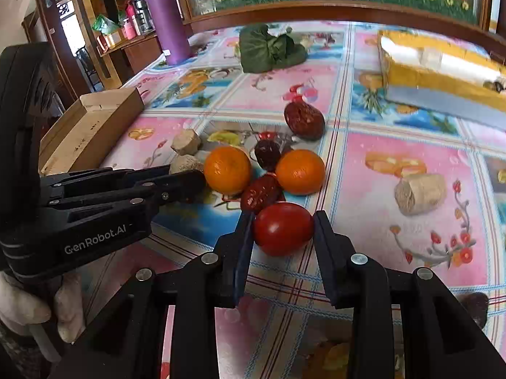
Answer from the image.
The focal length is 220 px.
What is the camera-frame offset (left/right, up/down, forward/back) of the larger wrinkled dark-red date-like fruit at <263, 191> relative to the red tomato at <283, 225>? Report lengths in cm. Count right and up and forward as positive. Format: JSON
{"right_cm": -1.3, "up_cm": 1.2, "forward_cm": 3.5}
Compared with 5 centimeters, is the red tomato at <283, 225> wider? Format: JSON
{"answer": false}
